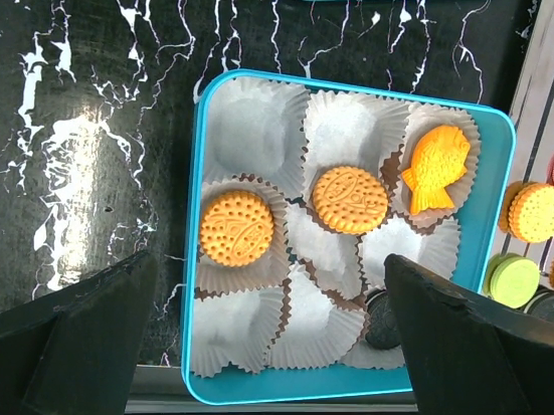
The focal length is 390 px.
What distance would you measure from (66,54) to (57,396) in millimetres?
194

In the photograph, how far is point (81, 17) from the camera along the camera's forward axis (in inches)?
8.33

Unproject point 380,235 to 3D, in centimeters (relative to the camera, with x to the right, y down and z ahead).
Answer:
(7.0, 1.9, 26.6)

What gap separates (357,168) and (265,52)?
0.09 m

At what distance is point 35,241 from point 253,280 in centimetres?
13.2

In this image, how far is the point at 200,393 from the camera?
0.729 feet

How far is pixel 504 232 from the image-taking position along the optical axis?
314 millimetres

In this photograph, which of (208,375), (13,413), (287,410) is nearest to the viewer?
(13,413)

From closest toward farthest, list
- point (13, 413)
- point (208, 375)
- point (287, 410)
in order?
point (13, 413) → point (208, 375) → point (287, 410)

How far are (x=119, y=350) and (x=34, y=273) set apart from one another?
6.25 inches

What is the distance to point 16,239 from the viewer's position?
22.8cm

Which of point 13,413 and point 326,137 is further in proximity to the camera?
point 326,137

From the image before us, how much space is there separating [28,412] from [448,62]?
0.960 feet

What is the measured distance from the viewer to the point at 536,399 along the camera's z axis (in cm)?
6.5

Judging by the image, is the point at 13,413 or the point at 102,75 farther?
the point at 102,75

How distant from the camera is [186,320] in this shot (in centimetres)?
20.9

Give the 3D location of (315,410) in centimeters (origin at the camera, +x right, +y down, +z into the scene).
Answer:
(3.1, 16.7, 31.9)

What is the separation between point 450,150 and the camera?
257mm

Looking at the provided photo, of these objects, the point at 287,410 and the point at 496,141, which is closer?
the point at 496,141

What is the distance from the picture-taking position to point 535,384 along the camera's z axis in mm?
65

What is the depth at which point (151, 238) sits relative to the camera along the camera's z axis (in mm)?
247

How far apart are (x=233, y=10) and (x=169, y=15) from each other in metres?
0.04

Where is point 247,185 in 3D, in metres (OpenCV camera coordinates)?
(-0.017, -0.013, 0.236)
